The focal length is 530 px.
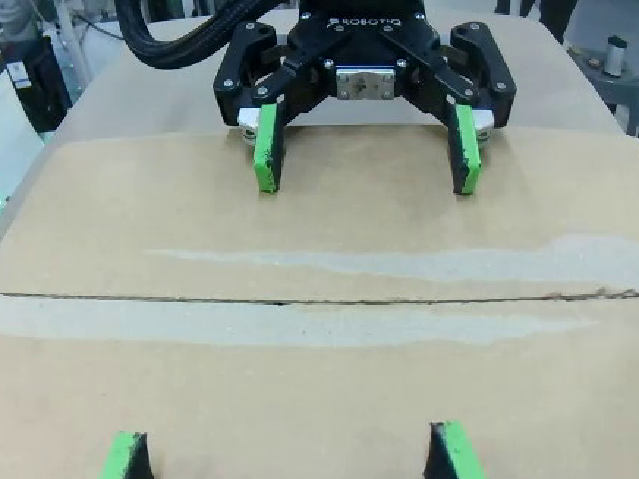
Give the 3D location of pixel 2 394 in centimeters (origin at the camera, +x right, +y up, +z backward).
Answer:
(-12.3, -5.9, -17.3)

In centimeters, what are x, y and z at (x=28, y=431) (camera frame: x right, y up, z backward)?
(-9.4, -6.2, -14.6)

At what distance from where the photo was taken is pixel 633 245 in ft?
0.660

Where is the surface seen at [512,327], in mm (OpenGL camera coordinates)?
(68, -30, -176)

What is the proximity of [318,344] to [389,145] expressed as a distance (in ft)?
0.448

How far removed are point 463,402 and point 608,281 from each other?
0.084 m

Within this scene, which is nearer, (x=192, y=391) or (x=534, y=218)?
(x=192, y=391)

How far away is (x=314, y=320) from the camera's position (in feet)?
0.594

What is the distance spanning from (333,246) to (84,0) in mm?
2243

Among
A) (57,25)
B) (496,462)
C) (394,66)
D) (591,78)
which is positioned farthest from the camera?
(57,25)

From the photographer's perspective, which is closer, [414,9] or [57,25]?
[414,9]

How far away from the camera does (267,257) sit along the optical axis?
8.07 inches

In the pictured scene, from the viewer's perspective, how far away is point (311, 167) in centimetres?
26.4

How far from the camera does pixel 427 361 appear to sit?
6.61 inches

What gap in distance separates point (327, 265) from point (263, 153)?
0.224ft

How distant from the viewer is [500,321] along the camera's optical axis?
0.179 metres

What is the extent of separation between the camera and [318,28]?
0.267 metres

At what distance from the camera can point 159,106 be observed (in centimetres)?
52.7

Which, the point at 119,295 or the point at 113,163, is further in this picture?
the point at 113,163

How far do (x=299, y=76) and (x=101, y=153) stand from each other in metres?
0.123

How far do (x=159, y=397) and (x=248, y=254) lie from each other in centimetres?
6.9

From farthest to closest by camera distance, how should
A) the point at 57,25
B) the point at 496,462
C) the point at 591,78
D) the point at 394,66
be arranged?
the point at 57,25 > the point at 591,78 > the point at 394,66 > the point at 496,462

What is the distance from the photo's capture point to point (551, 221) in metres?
0.223
